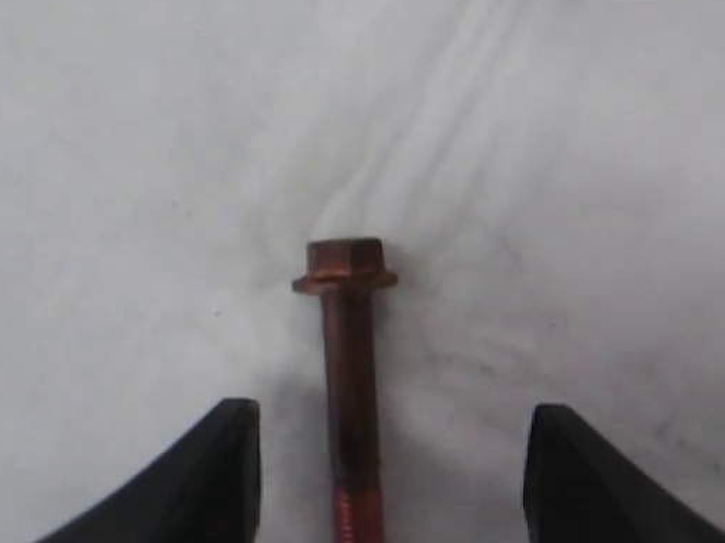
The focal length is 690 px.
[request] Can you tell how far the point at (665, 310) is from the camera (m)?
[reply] 0.141
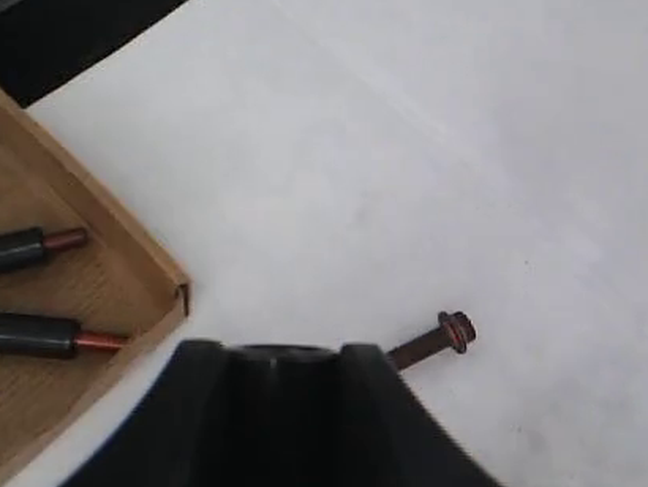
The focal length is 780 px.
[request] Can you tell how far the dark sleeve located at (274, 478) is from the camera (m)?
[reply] 0.110
